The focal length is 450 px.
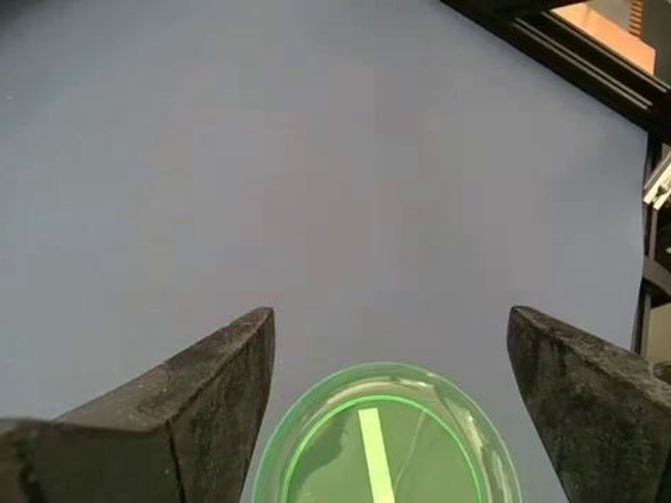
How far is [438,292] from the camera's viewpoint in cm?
32.3

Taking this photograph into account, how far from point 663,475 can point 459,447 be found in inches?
9.19

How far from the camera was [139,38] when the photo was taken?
0.348 metres

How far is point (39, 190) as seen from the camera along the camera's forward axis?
10.89 inches

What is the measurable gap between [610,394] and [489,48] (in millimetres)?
489

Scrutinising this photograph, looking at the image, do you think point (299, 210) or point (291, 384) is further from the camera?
point (299, 210)

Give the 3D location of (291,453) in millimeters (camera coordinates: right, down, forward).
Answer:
(-24, 110, 246)

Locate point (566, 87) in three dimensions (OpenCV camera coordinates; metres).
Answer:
(0.254, -0.181, 0.485)

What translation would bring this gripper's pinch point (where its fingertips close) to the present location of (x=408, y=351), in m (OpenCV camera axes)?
(0.034, 0.046, 0.187)

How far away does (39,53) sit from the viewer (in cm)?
31.8

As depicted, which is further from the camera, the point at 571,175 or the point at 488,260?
the point at 571,175

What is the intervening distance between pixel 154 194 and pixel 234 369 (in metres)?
0.243

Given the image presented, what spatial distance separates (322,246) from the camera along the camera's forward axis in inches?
12.33

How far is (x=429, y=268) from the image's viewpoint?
0.330 meters

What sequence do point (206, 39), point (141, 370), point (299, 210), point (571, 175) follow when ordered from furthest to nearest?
point (571, 175), point (206, 39), point (299, 210), point (141, 370)

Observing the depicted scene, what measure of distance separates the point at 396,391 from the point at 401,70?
29.4 cm

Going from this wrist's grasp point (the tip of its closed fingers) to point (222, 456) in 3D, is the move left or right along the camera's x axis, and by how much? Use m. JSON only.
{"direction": "left", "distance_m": 0.034}

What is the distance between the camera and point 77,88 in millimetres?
314

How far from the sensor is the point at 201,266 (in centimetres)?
28.3

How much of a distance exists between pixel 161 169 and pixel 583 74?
44.3cm

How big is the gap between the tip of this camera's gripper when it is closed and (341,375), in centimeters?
17.5

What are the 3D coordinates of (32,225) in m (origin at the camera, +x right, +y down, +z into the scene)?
(-0.174, -0.015, 0.266)

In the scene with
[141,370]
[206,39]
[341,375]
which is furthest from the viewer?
[206,39]

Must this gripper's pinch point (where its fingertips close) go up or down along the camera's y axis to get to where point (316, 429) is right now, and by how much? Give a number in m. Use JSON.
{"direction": "down", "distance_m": 0.081}

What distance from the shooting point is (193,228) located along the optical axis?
0.961 ft

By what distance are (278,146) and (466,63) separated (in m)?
0.235

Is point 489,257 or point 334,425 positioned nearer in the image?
point 334,425
